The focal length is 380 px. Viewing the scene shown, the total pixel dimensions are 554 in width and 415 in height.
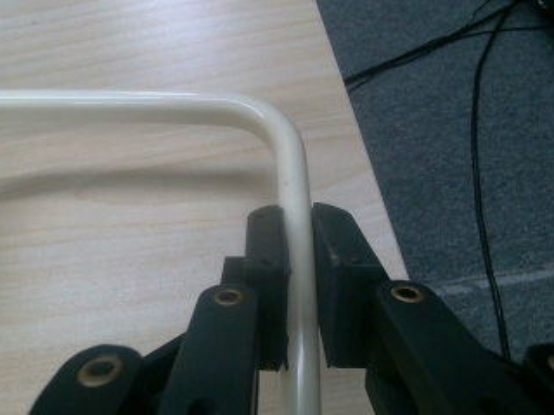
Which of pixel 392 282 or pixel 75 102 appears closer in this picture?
pixel 392 282

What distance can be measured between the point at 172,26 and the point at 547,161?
36.44 inches

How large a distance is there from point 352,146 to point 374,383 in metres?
0.111

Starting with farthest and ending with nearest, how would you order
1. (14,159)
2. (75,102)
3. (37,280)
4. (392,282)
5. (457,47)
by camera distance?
(457,47) → (14,159) → (37,280) → (75,102) → (392,282)

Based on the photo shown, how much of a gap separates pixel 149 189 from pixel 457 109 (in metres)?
0.933

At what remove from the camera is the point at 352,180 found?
0.520ft

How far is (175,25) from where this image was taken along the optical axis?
0.660 ft

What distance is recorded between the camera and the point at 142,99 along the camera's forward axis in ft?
0.408

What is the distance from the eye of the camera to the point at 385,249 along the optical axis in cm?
14.6

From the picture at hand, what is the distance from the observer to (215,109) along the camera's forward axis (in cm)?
12.5

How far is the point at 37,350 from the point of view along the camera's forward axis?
136 mm

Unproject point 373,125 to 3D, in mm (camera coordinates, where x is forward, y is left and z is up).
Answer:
(914, -230, 198)

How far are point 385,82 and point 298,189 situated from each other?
95.5 centimetres

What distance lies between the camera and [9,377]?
132 millimetres

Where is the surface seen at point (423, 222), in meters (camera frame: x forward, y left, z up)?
(0.809, -0.309, -0.031)

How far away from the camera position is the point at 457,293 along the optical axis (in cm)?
74.3

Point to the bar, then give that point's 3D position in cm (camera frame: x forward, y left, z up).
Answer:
(293, 225), at (9.7, -0.4, -0.5)

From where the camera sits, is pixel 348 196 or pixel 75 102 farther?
pixel 348 196
